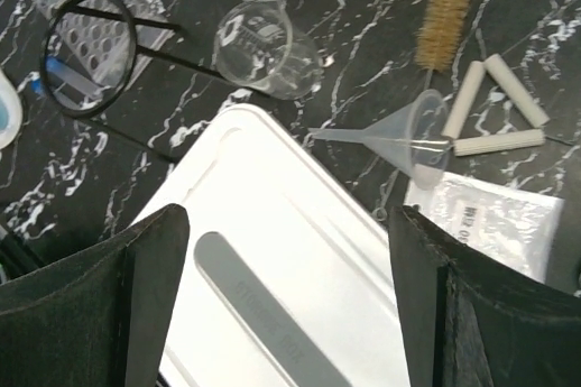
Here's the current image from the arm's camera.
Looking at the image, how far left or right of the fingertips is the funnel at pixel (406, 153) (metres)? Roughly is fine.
0.07 m right

